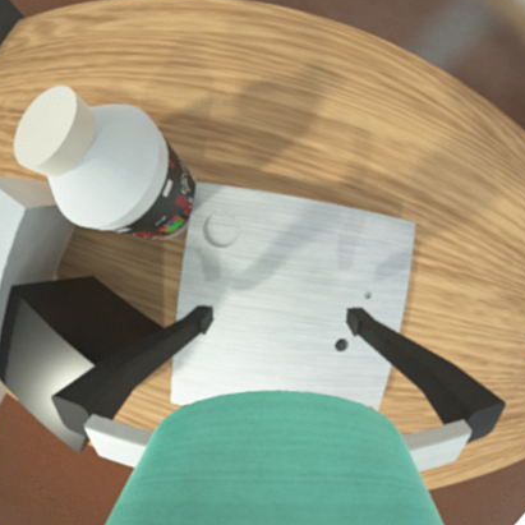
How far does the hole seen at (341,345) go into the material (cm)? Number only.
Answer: 1.4
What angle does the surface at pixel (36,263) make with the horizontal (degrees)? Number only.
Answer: 67
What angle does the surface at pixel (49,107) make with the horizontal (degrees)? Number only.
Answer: 0
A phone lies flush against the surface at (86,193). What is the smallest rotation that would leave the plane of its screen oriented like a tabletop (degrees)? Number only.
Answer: 58
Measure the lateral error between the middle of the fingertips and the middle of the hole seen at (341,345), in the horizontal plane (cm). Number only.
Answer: 5.6
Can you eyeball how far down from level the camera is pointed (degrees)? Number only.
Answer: 87
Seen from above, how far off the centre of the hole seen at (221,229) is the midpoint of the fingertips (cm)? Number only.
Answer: 6.2
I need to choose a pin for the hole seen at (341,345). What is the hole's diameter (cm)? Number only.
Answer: 1.0
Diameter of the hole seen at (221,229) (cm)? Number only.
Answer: 2.5
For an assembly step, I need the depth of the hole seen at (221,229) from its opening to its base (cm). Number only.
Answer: 0.3
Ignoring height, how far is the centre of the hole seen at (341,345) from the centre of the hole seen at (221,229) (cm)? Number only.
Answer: 11.6
